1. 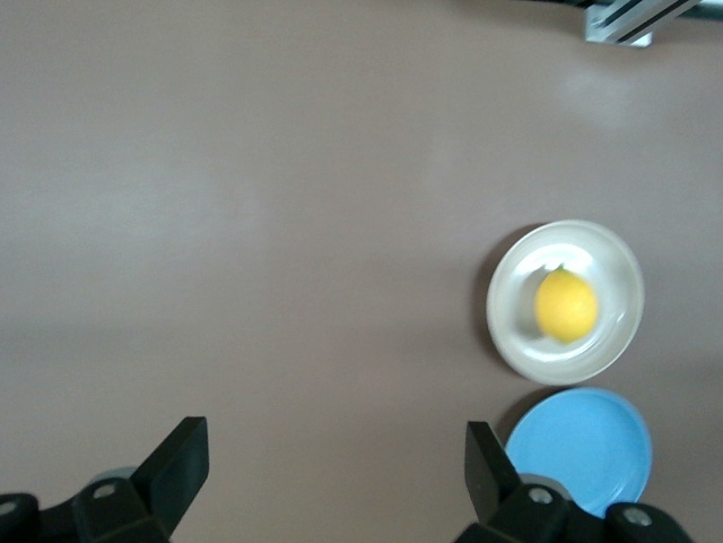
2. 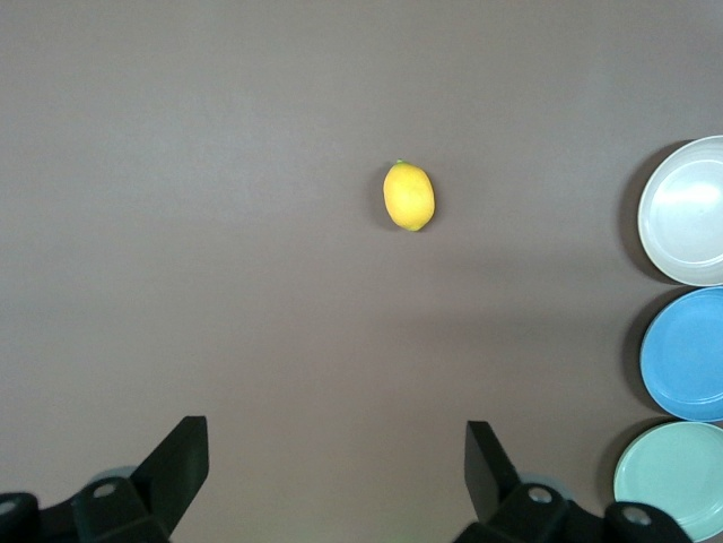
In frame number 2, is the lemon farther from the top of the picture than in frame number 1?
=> no
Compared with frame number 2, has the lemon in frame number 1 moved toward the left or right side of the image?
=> right
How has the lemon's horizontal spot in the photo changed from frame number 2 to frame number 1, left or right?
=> right
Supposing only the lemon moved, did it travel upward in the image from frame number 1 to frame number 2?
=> yes
